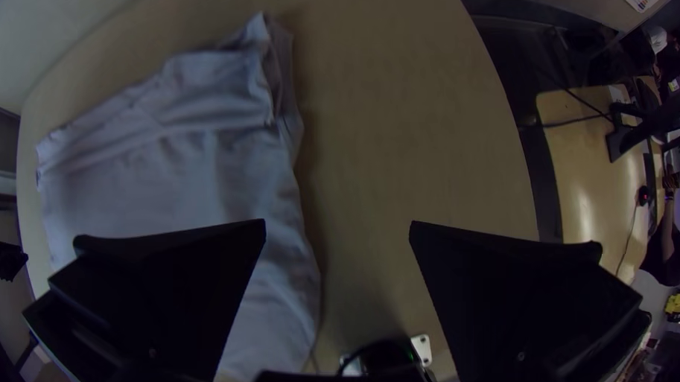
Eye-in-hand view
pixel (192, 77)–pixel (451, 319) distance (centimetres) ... 35.6
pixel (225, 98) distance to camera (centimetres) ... 27.1
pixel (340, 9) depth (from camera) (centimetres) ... 29.1
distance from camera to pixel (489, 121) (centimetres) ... 29.3
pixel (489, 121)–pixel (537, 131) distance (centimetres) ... 29.9
